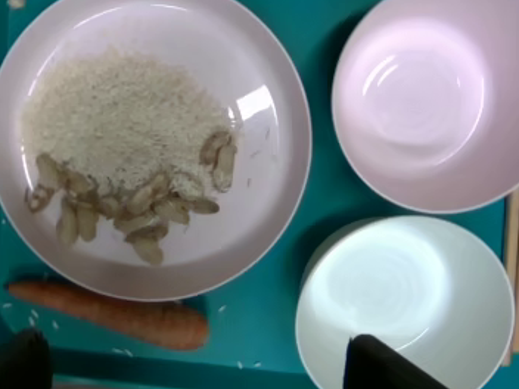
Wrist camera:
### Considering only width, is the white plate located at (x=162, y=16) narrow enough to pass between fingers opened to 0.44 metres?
Yes

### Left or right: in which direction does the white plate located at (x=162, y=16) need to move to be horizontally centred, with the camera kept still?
Right

